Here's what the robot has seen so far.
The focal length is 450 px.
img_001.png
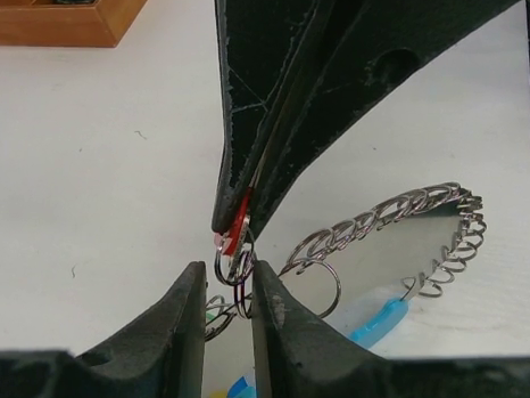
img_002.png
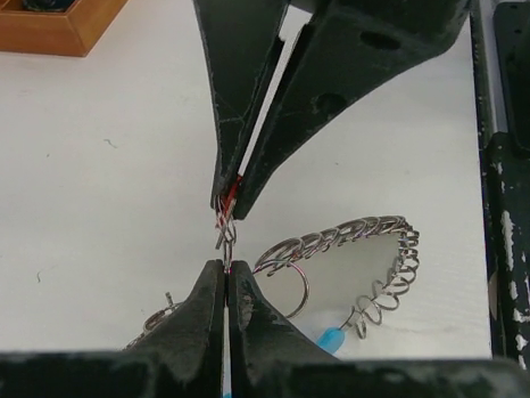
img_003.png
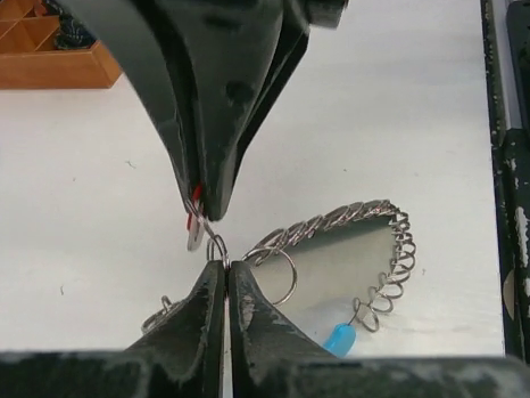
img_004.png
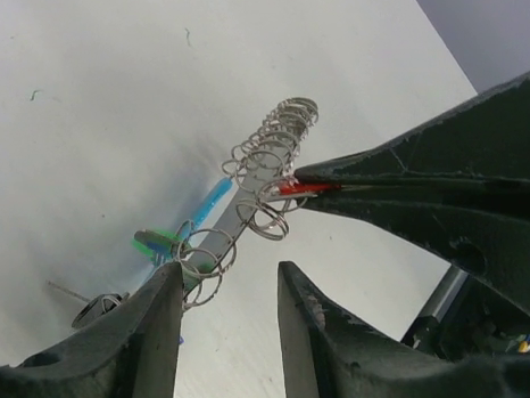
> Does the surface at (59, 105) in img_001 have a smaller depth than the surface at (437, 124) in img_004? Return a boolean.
False
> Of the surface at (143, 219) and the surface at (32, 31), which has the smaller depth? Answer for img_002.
The surface at (143, 219)
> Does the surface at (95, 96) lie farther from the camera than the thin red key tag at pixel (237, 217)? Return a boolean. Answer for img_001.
True
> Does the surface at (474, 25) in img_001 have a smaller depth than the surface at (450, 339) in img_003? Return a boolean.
True
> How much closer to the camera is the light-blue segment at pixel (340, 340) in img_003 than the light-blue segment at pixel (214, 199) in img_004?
4.1cm
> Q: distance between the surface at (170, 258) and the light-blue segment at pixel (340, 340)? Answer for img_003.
14.2cm
